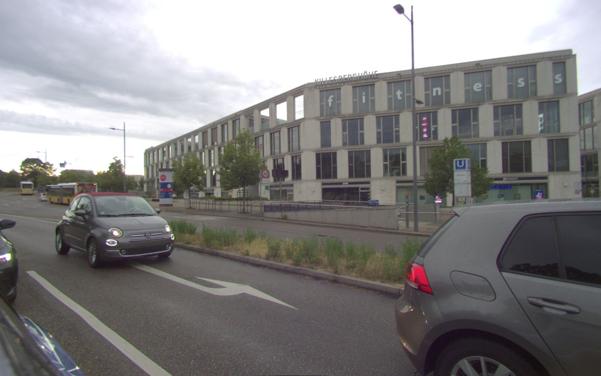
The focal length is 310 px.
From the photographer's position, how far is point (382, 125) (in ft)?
126

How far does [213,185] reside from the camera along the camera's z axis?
6212cm

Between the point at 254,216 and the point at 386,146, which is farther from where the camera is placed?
the point at 386,146

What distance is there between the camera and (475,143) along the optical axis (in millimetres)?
34994

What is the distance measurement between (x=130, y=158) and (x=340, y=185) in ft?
88.8

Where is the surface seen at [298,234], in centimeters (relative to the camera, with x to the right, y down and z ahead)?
(10, 203, 1371)

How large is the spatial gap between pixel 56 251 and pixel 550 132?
45403 millimetres

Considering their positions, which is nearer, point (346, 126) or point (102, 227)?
point (102, 227)

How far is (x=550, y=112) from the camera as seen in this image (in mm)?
35702

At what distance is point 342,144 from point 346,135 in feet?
3.92

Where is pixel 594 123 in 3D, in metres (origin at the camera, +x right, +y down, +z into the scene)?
(43.85, -9.04, 45.87)

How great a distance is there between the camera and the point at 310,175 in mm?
40490

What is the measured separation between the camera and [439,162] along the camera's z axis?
26.5 metres

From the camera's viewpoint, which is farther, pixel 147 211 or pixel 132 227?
pixel 147 211

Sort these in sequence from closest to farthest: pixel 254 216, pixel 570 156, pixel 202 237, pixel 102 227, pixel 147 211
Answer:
1. pixel 102 227
2. pixel 147 211
3. pixel 202 237
4. pixel 254 216
5. pixel 570 156

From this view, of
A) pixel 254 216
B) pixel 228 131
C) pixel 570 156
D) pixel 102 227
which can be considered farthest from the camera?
pixel 228 131

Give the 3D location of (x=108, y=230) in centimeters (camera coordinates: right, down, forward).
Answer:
(-368, 84, 616)

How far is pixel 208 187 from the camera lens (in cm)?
6243

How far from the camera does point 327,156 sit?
41192 millimetres

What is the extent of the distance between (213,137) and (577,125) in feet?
178

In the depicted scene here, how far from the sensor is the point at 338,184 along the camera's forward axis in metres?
39.3

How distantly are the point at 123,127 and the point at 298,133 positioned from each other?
22404 mm

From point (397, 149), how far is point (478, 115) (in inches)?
367
